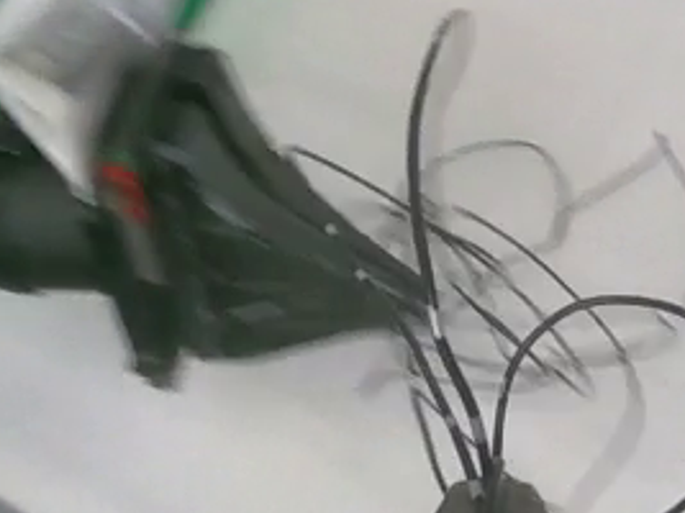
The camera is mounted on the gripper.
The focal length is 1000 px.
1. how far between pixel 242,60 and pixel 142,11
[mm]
320 mm or so.
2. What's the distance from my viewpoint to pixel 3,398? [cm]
Maybe 58.7 cm.
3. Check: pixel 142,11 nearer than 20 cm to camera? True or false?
false
